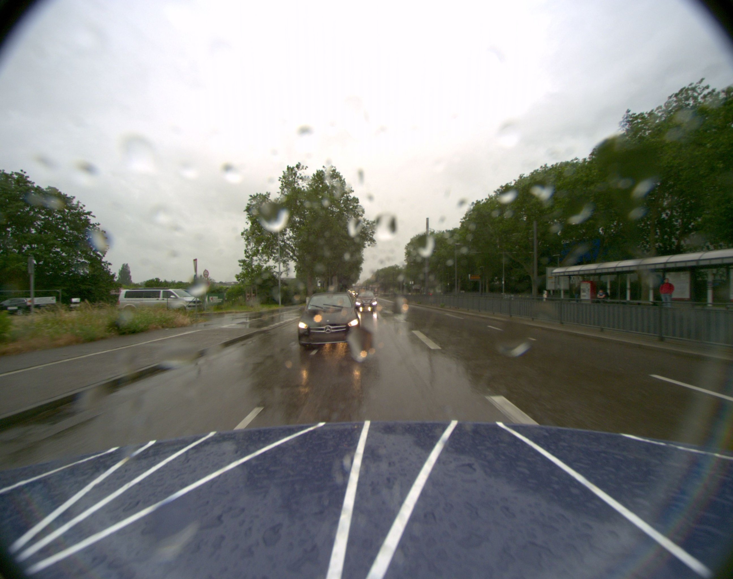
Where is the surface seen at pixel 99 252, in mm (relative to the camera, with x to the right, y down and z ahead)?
(-35307, -5302, 33850)

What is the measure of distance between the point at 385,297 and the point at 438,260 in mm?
22567

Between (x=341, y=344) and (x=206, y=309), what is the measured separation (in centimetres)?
1732

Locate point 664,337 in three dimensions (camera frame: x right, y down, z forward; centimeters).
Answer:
(701, 106, 608)

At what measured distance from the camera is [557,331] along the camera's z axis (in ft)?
28.7

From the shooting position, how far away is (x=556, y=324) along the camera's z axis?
9220mm

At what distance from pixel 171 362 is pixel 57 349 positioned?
3.53 metres

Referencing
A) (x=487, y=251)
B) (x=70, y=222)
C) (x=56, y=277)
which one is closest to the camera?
(x=56, y=277)

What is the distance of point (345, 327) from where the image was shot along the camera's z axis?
22.7ft

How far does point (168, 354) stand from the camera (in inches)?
273

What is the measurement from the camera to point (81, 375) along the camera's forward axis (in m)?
5.14

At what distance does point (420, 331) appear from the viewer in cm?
1008

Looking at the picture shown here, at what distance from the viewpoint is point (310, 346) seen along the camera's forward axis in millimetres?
6808

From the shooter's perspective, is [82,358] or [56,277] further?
[56,277]

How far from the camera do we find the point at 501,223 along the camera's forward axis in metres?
37.9

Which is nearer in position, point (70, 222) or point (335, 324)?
point (335, 324)

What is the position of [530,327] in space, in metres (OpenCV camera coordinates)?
(6.22, 1.33, 9.83)

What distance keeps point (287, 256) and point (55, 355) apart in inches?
1206

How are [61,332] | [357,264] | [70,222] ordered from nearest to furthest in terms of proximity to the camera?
1. [61,332]
2. [70,222]
3. [357,264]

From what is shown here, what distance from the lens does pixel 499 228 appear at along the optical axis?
38449 millimetres

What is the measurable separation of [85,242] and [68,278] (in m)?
7.87

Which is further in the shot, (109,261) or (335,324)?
(109,261)

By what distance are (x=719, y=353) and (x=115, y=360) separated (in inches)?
525
